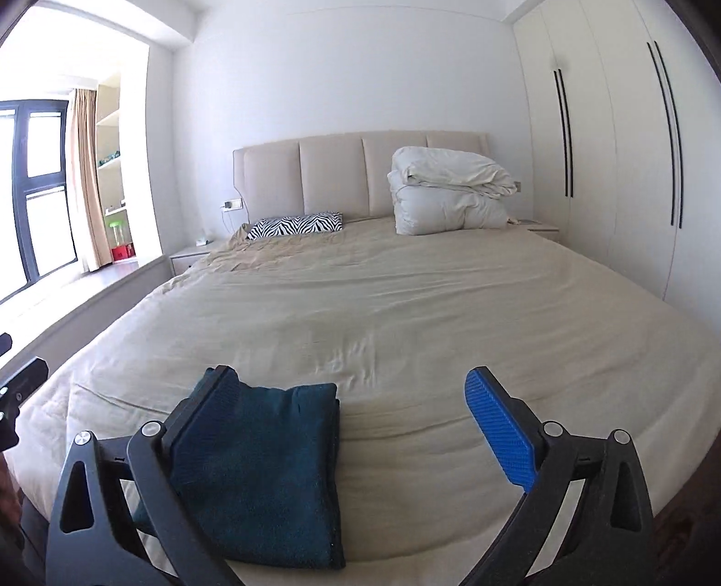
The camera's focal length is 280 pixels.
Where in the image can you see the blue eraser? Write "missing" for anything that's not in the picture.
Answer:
missing
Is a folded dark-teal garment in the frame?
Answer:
yes
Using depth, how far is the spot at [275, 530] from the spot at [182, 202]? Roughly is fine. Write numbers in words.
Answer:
two hundred sixty centimetres
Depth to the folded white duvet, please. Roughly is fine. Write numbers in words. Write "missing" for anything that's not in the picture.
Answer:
one hundred thirty-four centimetres
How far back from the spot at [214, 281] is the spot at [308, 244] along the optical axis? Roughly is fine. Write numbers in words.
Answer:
forty-seven centimetres
